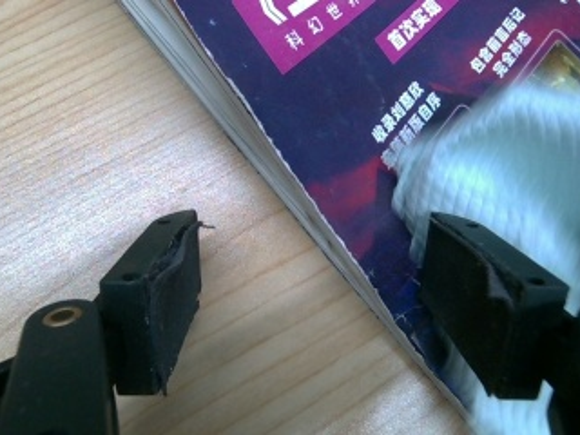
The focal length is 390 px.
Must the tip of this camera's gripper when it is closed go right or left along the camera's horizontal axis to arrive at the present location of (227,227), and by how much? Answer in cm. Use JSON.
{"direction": "left", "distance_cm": 2.3}

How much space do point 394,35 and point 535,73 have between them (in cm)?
4.5

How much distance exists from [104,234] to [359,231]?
2.65 inches

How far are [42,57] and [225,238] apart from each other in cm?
7.8

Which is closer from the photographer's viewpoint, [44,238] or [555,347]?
[555,347]

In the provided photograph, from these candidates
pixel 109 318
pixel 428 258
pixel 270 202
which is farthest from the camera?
pixel 270 202

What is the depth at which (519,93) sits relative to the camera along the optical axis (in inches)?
4.42

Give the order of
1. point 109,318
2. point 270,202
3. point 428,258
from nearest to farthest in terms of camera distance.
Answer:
point 109,318 → point 428,258 → point 270,202

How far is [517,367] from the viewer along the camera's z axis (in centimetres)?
6.6

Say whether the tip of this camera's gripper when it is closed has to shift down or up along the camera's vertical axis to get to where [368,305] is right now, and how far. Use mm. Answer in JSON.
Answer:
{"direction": "down", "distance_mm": 17}

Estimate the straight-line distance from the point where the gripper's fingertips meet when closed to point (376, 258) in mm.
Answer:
24

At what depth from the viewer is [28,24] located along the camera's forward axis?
0.12 metres

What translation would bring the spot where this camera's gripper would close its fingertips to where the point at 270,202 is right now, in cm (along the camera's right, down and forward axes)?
(-1.1, -1.1, 0.1)

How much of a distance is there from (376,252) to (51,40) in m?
0.11

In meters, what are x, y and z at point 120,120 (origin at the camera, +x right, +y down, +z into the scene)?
(-0.050, -0.028, 0.112)

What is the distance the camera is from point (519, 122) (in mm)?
108

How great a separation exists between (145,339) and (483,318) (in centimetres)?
6.0

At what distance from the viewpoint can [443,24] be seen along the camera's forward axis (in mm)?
112

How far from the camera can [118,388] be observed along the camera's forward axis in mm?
67

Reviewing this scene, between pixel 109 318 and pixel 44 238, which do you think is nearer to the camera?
pixel 109 318

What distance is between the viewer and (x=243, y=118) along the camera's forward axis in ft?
0.31

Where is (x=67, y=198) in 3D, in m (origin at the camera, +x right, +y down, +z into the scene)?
(-0.061, -0.005, 0.104)

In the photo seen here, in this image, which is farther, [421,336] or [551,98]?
[551,98]

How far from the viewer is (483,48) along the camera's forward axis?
0.373ft

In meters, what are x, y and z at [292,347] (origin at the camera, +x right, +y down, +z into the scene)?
(0.001, 0.035, 0.105)

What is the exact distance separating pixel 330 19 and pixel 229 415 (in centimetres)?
10.4

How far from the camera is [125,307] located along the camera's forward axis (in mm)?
64
